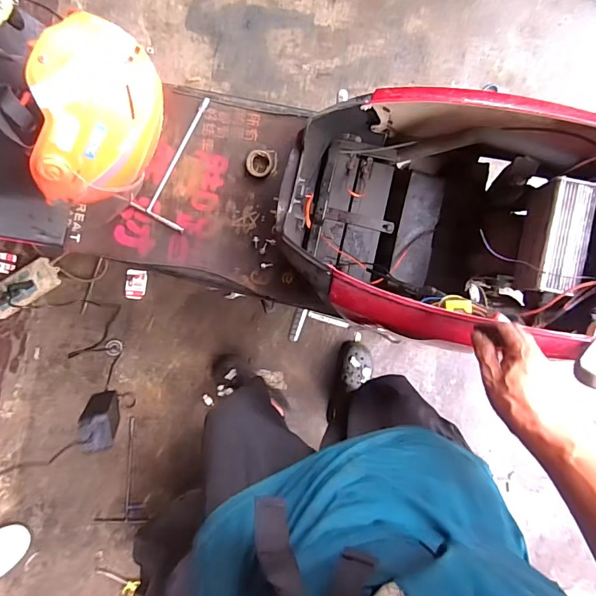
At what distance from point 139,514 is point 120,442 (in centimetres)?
20.1

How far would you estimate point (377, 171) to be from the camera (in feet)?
2.84

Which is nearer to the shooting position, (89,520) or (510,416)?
(510,416)

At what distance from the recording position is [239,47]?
4.015 ft

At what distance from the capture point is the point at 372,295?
1.981 feet

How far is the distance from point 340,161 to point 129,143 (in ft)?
1.41

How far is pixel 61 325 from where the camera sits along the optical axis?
4.012 feet

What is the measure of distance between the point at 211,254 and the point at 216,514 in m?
0.48

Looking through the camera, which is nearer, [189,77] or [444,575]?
[444,575]

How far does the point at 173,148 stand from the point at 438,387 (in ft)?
3.13

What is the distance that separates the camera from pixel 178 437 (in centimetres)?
123.6

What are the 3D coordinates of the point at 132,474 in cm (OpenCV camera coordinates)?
(-45.7, 48.1, 123.9)

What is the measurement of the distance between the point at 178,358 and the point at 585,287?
1.02 metres

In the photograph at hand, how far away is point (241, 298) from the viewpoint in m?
1.23

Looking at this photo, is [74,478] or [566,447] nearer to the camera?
[566,447]

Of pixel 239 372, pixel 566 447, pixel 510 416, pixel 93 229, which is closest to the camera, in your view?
pixel 566 447

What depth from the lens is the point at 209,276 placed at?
854mm

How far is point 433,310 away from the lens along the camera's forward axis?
57.6 cm

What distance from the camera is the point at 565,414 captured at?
145.7 centimetres

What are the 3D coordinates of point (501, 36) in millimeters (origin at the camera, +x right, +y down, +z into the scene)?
(656, -842, 1235)

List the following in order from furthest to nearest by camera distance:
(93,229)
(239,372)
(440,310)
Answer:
(239,372)
(93,229)
(440,310)

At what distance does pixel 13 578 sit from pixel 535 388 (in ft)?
5.56

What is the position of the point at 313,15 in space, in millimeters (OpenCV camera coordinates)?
(50, -878, 1207)
